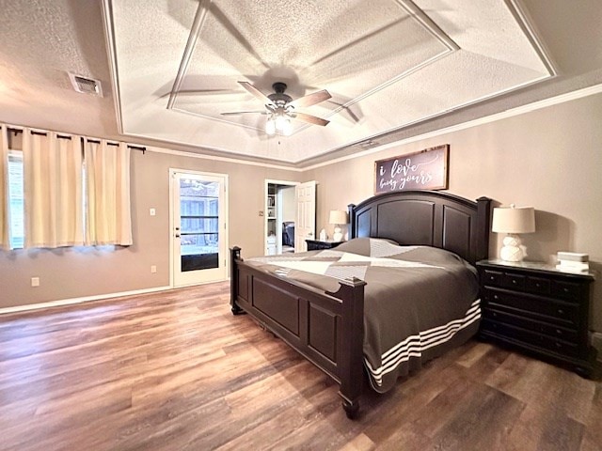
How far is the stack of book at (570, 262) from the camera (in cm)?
223.8
